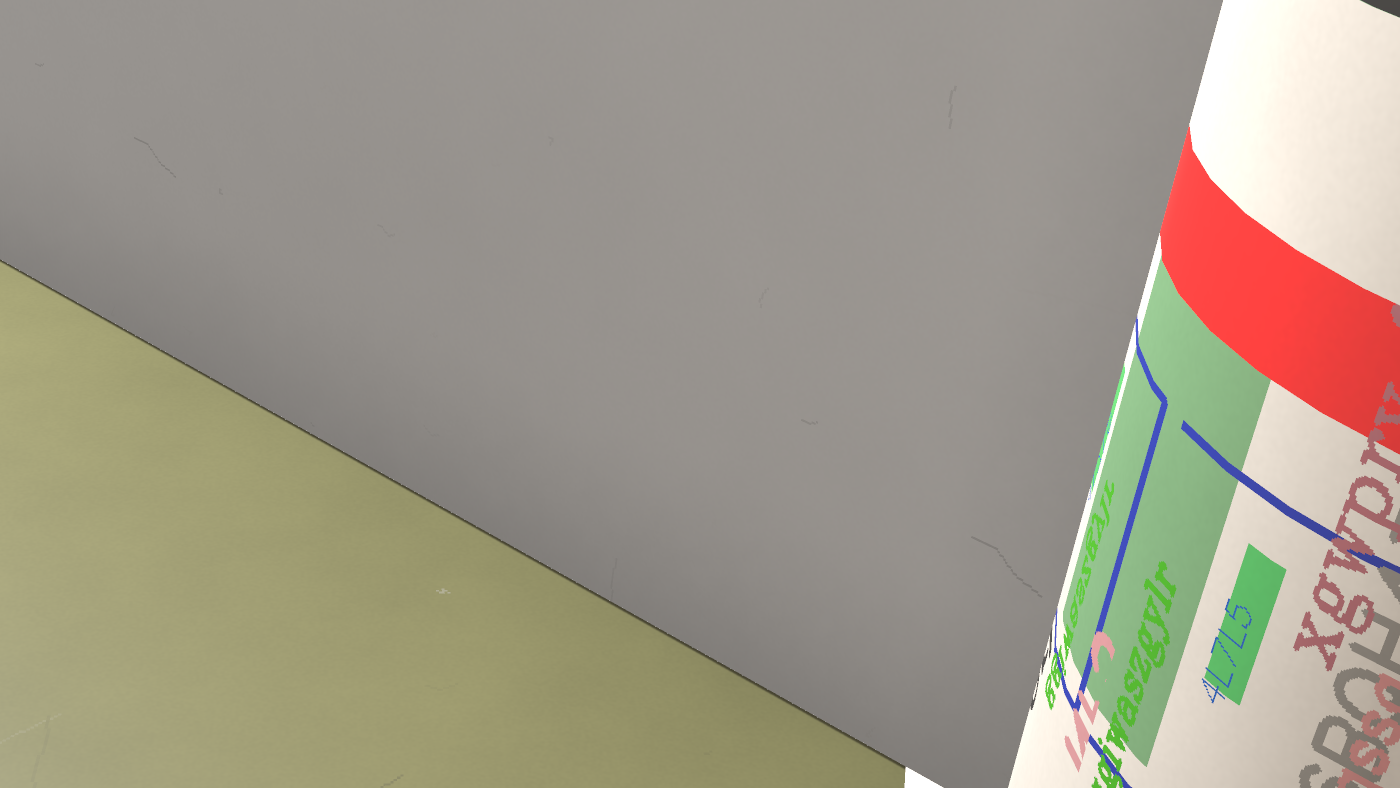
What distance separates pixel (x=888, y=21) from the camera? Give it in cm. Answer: Maybe 24.6 cm.
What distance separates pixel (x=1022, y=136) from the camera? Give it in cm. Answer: Roughly 23.9 cm from the viewpoint.
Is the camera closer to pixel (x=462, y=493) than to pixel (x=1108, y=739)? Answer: no
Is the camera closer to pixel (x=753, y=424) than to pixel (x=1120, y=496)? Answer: no
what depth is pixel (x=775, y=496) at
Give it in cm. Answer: Close to 28.8 cm.
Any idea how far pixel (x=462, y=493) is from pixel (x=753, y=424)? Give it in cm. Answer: About 7.5 cm.
